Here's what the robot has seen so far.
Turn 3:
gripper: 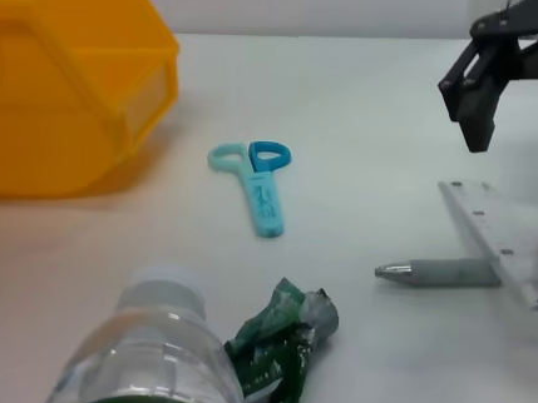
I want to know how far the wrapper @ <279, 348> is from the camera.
about 280 mm
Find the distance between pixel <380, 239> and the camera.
about 398 mm
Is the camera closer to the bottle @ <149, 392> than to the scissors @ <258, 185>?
yes
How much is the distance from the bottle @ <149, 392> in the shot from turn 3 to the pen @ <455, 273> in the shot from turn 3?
about 183 mm
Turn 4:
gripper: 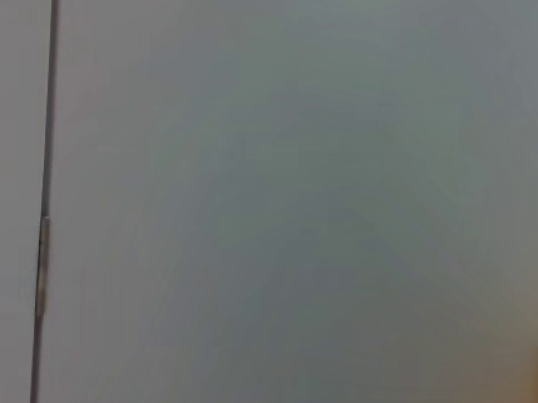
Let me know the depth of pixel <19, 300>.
about 348 mm
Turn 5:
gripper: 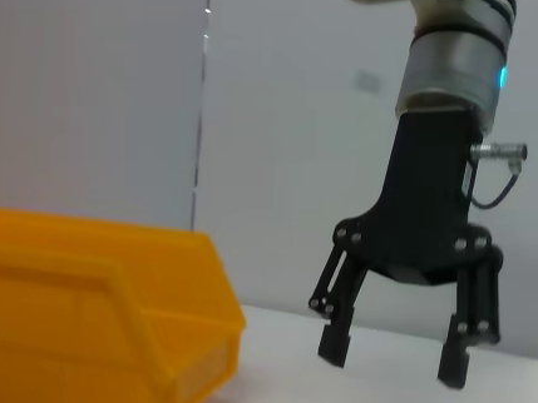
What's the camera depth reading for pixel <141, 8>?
about 779 mm
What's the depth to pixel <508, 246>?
about 794 mm
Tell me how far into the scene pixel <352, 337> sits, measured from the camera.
about 792 mm
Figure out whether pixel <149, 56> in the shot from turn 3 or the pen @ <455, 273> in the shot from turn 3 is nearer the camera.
the pen @ <455, 273> in the shot from turn 3
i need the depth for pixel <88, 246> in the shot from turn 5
about 590 mm
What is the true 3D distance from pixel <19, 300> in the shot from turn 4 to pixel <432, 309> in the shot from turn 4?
about 256 mm
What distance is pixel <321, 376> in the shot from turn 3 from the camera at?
about 301 mm
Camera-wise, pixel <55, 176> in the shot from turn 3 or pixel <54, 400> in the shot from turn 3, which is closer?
pixel <54, 400> in the shot from turn 3
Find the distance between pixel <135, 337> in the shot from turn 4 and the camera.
about 380 mm
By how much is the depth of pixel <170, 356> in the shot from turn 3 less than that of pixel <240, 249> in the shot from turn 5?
677 mm
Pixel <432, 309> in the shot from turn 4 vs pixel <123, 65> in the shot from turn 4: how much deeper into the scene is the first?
about 125 mm
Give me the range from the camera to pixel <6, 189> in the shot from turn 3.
about 459 mm
